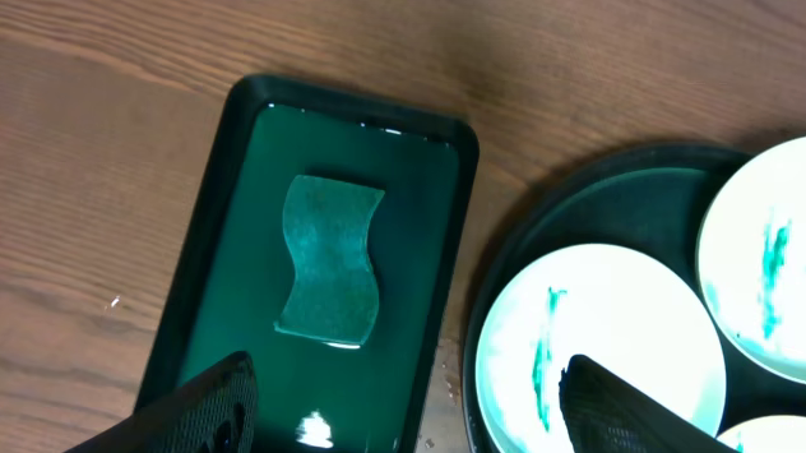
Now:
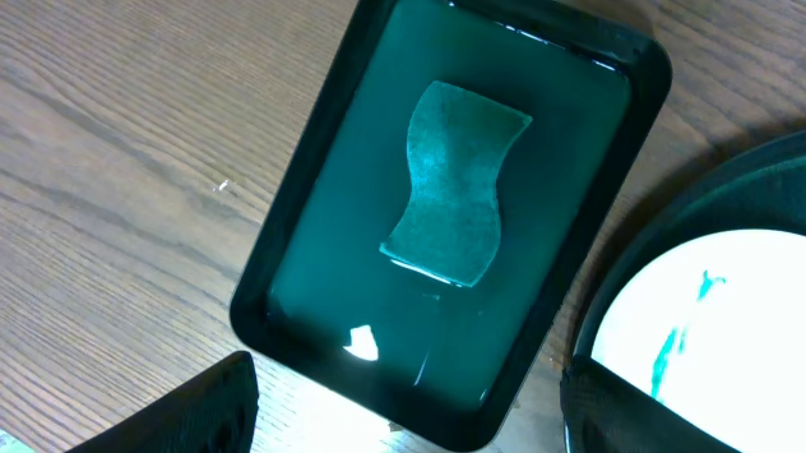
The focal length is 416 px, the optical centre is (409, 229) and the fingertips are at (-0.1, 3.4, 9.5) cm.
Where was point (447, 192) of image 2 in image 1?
[325, 266]
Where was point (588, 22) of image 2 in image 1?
[408, 112]
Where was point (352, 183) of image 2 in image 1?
[242, 274]
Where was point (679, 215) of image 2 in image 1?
[517, 246]
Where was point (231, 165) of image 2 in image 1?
[121, 281]
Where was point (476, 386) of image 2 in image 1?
[389, 436]
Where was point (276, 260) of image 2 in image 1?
[177, 362]
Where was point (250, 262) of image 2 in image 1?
[148, 369]
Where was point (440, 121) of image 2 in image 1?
[307, 208]
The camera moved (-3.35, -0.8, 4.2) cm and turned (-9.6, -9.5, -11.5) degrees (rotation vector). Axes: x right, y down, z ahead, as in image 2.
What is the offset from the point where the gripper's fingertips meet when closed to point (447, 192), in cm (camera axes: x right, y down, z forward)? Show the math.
In image 1: (325, 266)
Lens distortion: small
With the camera's turn undone = (325, 266) rotated by (9.6, 9.5, 11.5) degrees = (396, 186)
Parallax in x = 396 - 447 = -51 px
Pixels from centre = 396 - 409 = -13 px
Depth = (focal length * move right - pixels from centre * move ahead) / parallax = (416 * (-3.35) - (-13) * 4.2) / (-51) = (-1393.6 - (-54.6)) / (-51) = -1339 / (-51) = 26.3 cm
Right of the camera = (x - centre x) * depth / focal length = (447 - 409) * 26.3 / 416 = 2.4 cm
Down from the camera = (y - centre y) * depth / focal length = (192 - 229) * 26.3 / 416 = -2.3 cm
From the fingertips = (right, down, depth) - fingertips = (2.4, -2.3, 26.3) - (-0.1, 3.4, 9.5) = (2.5, -5.7, 16.8) cm
If I closed now, would that point be between the fingertips? no
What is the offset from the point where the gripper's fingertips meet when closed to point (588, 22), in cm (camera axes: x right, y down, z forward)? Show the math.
In image 1: (408, 112)
Lens distortion: small
With the camera's turn undone = (408, 112) rotated by (9.6, 9.5, 11.5) degrees = (512, 39)
Parallax in x = 512 - 588 = -76 px
Pixels from centre = 512 - 409 = 103 px
Depth = (focal length * move right - pixels from centre * move ahead) / parallax = (416 * (-3.35) - 103 * 4.2) / (-76) = (-1393.6 - 432.6) / (-76) = -1826.2 / (-76) = 24.0 cm
Right of the camera ~ 10.4 cm
Down from the camera ~ -12.2 cm
From the fingertips = (right, down, depth) - fingertips = (10.4, -12.2, 24.0) - (-0.1, 3.4, 9.5) = (10.5, -15.6, 14.5) cm
If I closed now, would that point be between the fingertips? no
